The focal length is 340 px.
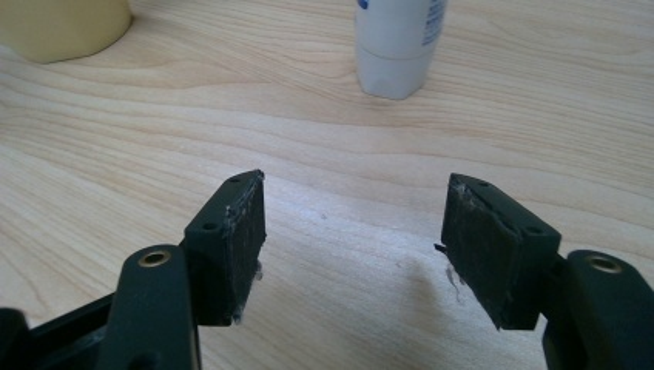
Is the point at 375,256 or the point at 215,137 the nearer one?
the point at 375,256

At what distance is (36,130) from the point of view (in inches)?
6.56

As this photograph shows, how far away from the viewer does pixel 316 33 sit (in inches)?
7.84

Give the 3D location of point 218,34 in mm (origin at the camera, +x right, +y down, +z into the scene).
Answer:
(-66, -91, 203)

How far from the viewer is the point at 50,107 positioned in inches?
6.90

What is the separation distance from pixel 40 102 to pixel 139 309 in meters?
0.186

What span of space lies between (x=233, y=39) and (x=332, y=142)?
10.0cm

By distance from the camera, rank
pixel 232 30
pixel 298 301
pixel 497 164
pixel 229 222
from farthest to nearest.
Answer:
1. pixel 232 30
2. pixel 497 164
3. pixel 298 301
4. pixel 229 222

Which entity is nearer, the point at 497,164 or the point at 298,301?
the point at 298,301

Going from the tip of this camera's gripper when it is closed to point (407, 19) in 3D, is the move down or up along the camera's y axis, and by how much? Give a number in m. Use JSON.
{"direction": "up", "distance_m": 0.071}

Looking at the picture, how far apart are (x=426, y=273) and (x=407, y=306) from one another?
1.4 cm

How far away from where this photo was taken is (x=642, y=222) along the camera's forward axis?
0.421 feet

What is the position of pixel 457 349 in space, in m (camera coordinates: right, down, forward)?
(0.042, 0.053, 0.108)

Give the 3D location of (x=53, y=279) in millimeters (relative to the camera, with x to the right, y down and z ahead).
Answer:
(-103, 36, 126)

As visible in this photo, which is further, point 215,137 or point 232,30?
point 232,30

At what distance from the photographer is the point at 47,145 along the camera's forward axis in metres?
0.161

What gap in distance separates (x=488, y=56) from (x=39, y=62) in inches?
10.04

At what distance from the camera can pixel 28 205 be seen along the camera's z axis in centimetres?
14.3

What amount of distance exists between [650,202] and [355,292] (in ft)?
0.404

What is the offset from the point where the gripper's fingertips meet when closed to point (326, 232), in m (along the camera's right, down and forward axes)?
(-0.009, 0.012, 0.019)

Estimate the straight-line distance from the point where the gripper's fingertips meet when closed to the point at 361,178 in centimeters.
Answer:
3.3

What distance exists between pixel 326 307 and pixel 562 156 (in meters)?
0.121

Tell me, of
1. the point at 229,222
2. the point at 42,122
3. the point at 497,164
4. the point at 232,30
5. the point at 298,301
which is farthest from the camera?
the point at 232,30

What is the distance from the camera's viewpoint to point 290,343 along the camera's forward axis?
11.1 cm

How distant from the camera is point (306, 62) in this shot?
185 millimetres

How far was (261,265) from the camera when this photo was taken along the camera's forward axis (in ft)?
0.408

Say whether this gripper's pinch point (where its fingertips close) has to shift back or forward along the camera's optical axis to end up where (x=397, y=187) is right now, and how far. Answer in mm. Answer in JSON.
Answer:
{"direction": "forward", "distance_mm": 28}
